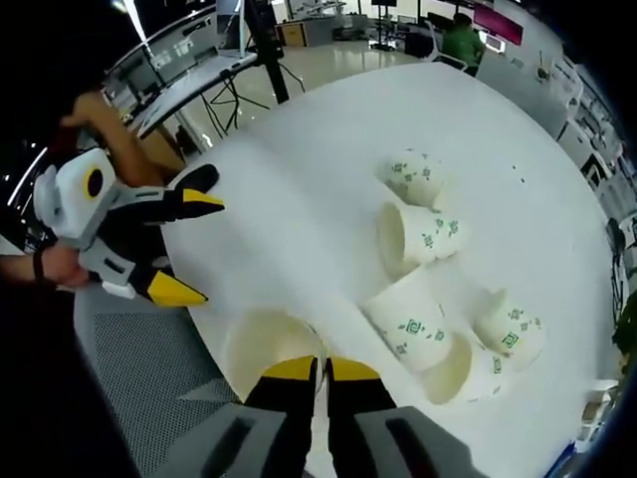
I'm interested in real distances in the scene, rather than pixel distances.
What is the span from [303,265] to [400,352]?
14.3 centimetres

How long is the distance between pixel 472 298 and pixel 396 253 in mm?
120

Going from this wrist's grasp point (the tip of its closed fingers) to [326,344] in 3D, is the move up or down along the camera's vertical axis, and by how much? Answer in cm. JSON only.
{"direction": "down", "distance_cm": 3.9}

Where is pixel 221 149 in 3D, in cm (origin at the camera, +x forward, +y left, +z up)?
(35.9, 20.3, 21.8)

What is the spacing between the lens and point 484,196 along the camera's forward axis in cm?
24.6

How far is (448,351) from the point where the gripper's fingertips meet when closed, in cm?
10.6

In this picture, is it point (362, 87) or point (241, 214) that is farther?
point (362, 87)

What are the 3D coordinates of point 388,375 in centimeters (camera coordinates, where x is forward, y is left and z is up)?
(18.7, -7.3, -12.8)

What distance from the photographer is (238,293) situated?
24.2 centimetres

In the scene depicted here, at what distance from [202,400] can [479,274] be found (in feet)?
1.28

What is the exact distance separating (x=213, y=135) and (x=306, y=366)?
2.11 m

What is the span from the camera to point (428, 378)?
151 millimetres

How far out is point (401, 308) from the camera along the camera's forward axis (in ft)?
0.51

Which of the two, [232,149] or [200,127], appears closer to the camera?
[232,149]

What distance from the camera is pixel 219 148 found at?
36.2cm

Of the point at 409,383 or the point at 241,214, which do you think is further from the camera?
the point at 241,214

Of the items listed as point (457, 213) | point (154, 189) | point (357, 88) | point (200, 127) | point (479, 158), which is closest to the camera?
point (154, 189)

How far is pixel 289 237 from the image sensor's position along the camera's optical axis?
26.0 cm

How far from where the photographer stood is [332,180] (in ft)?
0.93

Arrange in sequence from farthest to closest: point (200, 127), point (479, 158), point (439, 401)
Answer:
point (200, 127), point (479, 158), point (439, 401)

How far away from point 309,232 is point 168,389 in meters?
0.28

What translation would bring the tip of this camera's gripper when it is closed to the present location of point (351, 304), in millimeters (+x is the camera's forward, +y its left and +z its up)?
(93, -24, 2)

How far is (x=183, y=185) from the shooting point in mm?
307

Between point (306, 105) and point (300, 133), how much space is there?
0.402 ft

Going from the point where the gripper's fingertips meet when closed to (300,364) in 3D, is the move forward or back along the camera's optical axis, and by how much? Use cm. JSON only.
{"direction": "back", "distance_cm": 3.0}

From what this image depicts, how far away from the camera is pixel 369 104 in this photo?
358 millimetres

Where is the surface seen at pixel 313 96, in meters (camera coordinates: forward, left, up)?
(0.397, 0.016, 0.382)
